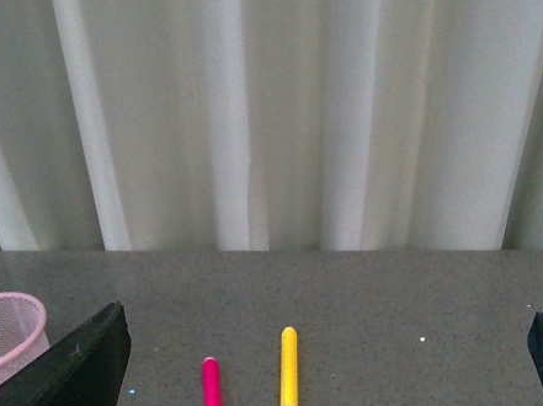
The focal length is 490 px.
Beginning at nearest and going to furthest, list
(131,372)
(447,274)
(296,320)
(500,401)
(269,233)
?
(500,401) < (131,372) < (296,320) < (447,274) < (269,233)

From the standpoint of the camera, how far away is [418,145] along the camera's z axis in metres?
0.623

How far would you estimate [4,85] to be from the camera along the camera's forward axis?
56.6 centimetres

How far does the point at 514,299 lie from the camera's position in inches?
21.59

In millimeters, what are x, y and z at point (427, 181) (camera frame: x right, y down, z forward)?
(205, -28, 639)

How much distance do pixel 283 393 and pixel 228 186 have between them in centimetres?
27.8

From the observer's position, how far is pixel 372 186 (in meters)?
0.609

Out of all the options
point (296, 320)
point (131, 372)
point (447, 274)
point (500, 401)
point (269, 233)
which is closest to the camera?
point (500, 401)

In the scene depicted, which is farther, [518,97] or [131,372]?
[518,97]

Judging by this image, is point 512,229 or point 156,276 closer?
point 156,276

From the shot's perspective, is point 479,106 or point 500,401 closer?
point 500,401

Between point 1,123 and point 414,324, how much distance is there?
0.521 metres

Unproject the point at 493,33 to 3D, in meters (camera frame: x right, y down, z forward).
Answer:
(0.236, -0.180, 0.517)

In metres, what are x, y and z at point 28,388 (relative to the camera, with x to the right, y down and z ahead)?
(-0.036, 0.028, 0.074)

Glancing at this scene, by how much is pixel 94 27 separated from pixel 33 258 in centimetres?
31.8

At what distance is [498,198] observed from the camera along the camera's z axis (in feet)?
1.979

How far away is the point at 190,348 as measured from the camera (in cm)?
49.5

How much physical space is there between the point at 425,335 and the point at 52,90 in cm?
52.1

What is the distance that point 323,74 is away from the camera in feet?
1.876

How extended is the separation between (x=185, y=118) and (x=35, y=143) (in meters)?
0.192

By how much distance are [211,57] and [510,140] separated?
1.163ft

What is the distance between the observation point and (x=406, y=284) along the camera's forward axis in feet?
1.899

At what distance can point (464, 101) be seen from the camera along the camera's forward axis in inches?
22.28
